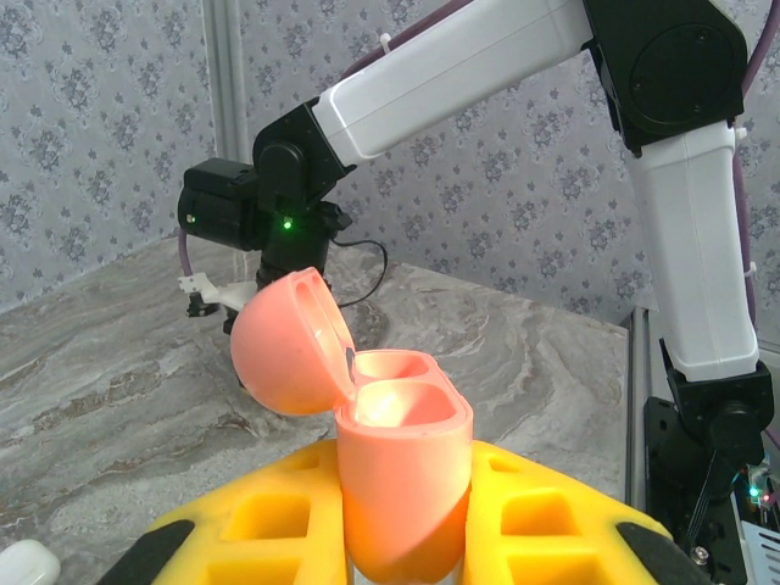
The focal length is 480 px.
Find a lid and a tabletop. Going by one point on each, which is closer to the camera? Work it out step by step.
Lid: pixel (287, 347), depth ~ 6.4 cm
Tabletop: pixel (110, 402), depth ~ 46.8 cm
Comparison: 6.4 < 46.8
Answer: lid
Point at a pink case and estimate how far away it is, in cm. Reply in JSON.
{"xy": [402, 488], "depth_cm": 6.6}
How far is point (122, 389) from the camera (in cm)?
48.5
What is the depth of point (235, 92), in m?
0.82
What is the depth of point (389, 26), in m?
0.68
